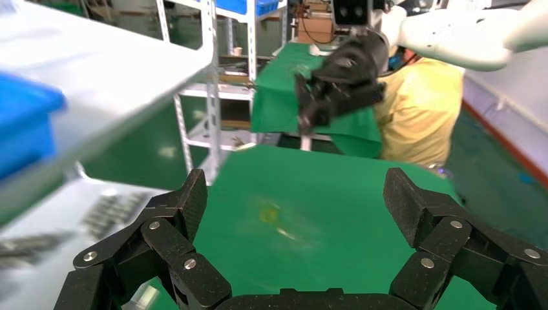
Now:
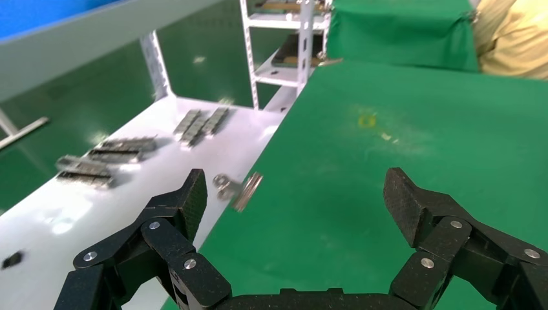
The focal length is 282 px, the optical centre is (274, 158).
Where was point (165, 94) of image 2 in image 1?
[76, 175]
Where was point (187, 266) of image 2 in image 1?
on the gripper
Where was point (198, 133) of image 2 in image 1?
[107, 224]
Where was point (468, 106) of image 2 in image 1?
[357, 193]
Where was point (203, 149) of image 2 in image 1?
hidden
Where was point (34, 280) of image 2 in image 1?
out of view
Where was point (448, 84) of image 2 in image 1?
[342, 171]
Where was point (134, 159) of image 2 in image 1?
[25, 263]
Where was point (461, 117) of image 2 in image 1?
[349, 206]
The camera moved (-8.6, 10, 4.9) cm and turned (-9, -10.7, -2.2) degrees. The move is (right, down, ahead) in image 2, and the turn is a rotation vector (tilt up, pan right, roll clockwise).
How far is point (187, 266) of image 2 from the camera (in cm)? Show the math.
Same point in image 1: it moves with the camera, so can't triangulate
Depth by eye ≈ 8.6 cm
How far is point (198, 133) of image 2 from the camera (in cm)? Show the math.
Same point in image 1: (107, 224)
Lens distortion: small
Corrected for the turn = (107, 224) rotated by (9, 10.7, 2.2) degrees = (173, 170)
Parallax in y = 170 - 133 = 37 px
Pixels from centre = 170 - 158 = 12 px
Depth = (focal length * move down - pixels from centre * move ahead) / parallax = (282 * 10 - 12 * 4.9) / 37 = (2820 - 58.8) / 37 = 2761.2 / 37 = 74.6 cm
